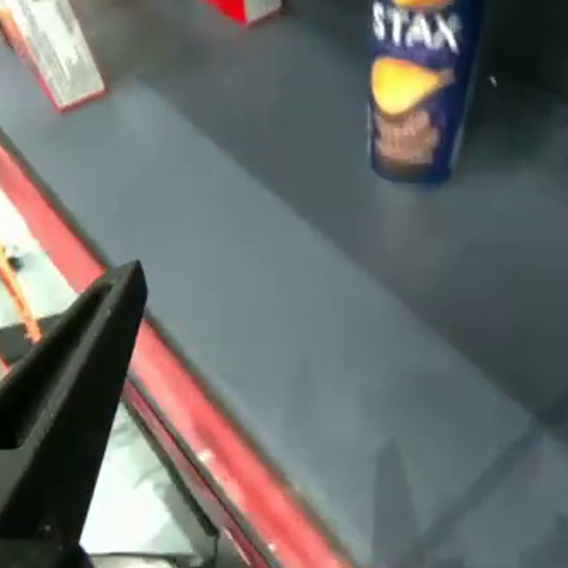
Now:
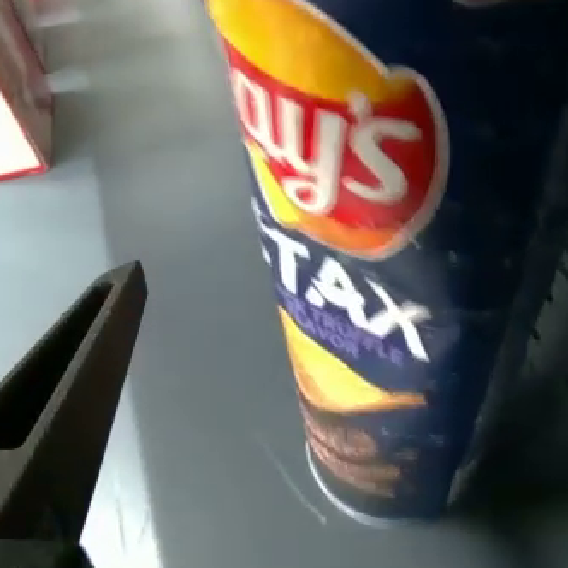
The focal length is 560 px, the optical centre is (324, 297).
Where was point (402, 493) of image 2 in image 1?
[437, 157]
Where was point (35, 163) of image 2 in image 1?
[101, 86]
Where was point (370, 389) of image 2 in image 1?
[431, 76]
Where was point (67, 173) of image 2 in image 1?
[125, 90]
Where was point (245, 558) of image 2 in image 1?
[365, 226]
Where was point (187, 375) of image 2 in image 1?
[285, 168]
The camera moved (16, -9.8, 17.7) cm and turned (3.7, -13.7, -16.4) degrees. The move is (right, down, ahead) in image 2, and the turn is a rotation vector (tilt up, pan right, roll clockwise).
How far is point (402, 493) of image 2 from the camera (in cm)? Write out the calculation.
Same point in image 1: (437, 157)
Lens distortion: small
Corrected for the turn = (437, 157) rotated by (-3.7, 13.7, 16.4) degrees = (616, 244)
Parallax in y = 244 - 493 = -249 px
Pixels from centre = 244 - 297 = -53 px
Depth = (focal length * move down - pixels from centre * move ahead) / parallax = (560 * (-9.8) - (-53) * 17.7) / (-249) = (-5488 - (-938.1)) / (-249) = -4549.9 / (-249) = 18.3 cm
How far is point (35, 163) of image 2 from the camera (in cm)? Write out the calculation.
Same point in image 1: (101, 86)
Lens distortion: small
Corrected for the turn = (101, 86) rotated by (-3.7, 13.7, 16.4) degrees = (304, 104)
Parallax in x = 304 - 35 = 269 px
Pixels from centre = 304 - 324 = -20 px
Depth = (focal length * move right - pixels from centre * move ahead) / parallax = (560 * 16 - (-20) * 17.7) / 269 = (8960 - (-354)) / 269 = 9314 / 269 = 34.6 cm
